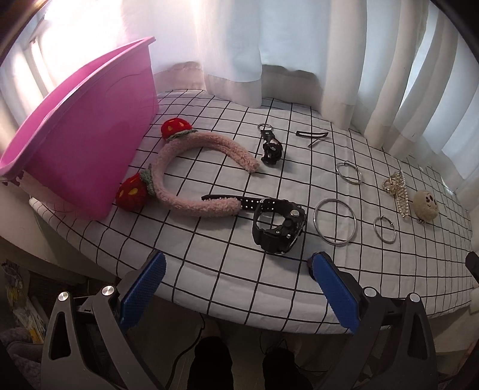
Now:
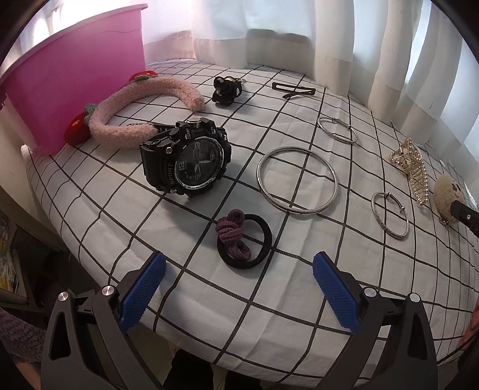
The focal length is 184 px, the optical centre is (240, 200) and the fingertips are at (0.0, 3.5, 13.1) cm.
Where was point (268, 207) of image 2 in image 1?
[325, 244]
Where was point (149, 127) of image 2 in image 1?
[235, 202]
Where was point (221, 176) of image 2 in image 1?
[300, 233]
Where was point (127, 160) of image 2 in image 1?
[218, 227]
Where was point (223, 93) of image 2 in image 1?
[273, 156]
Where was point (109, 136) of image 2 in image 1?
[197, 211]
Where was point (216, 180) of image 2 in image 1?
[298, 236]
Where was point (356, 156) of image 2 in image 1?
[362, 192]
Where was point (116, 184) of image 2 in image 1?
[220, 250]
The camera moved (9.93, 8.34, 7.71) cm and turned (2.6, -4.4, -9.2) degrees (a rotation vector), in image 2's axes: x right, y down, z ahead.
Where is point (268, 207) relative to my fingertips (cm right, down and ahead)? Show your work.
In image 1: (325, 244)
Lens distortion: too large to triangulate
Depth ≈ 13.6 cm
Right of the camera = (x - centre x) × depth / focal length = (268 - 240) × 13.6 / 184 = 2.1 cm
Down from the camera = (y - centre y) × depth / focal length = (207 - 200) × 13.6 / 184 = 0.5 cm
Offset = (right, down, depth) - fingertips = (2.1, 0.5, 13.6) - (0.0, 3.5, 13.1) = (2.1, -3.0, 0.5) cm
Between the fingers? no
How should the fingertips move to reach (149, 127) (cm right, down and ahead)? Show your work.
In image 1: (235, 202)
Lens distortion: too large to triangulate
Depth ≈ 15.4 cm
Right of the camera ≈ -8.8 cm
Down from the camera ≈ -7.1 cm
Offset = (right, down, depth) - fingertips = (-8.8, -7.1, 15.4) - (0.0, 3.5, 13.1) = (-8.8, -10.6, 2.3) cm
Between the fingers? no
